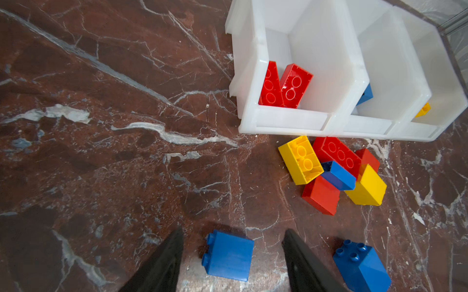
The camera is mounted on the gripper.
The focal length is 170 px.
Supposing the image were spun a quarter turn twice, would the blue lego at (x=226, y=260) lie to the right or left of the yellow brick at (x=299, y=157)?
a: left
b: right
b
If the red lego at (x=320, y=194) switched sides relative to the gripper, would it end up on the camera's right?
a: yes
b: no
b
Seen from the camera, does reaching the yellow brick at (x=299, y=157) from its left put the hand between the blue lego at (x=226, y=260) and the yellow brick at (x=299, y=157)?
a: yes
b: no
a
If you scatter-plot the objects' pixel coordinates on matplotlib's default y-up axes without inverting them, which of the red lego at (x=320, y=194) or the blue lego at (x=226, y=260) is plotted lower?
a: the red lego
b: the blue lego
a
